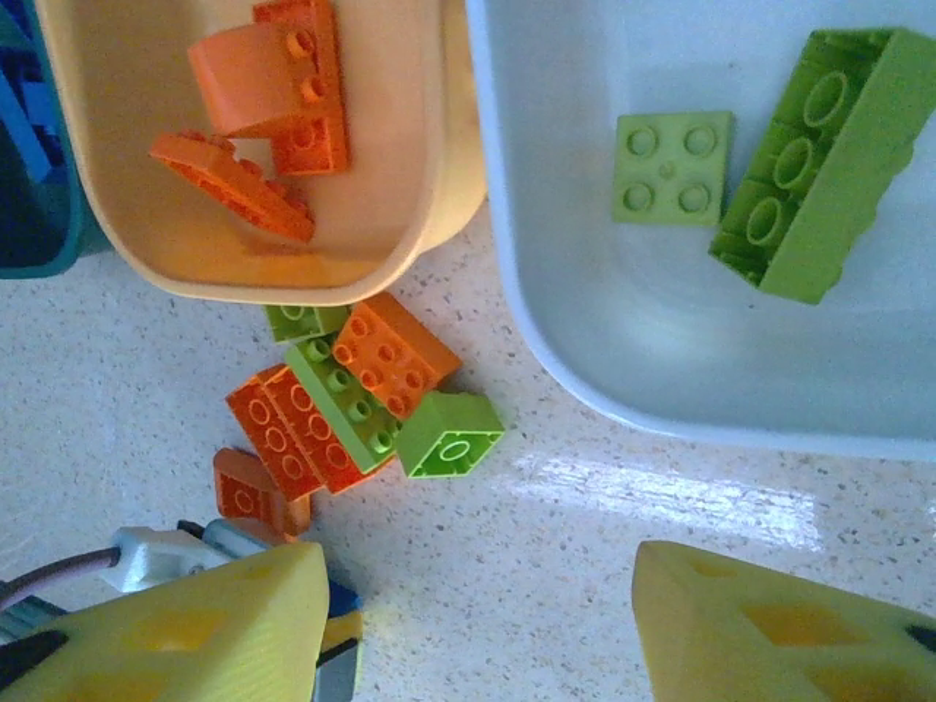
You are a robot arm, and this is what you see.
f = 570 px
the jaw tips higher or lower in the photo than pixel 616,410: lower
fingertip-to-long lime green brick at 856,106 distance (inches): 5.4
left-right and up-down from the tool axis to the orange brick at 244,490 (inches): 4.9 left, 5.1 down
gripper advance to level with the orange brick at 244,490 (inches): 6.9
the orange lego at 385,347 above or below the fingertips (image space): above
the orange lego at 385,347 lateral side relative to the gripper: left
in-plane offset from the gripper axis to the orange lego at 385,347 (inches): 1.5 left, 1.1 down
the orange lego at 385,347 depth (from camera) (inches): 9.3
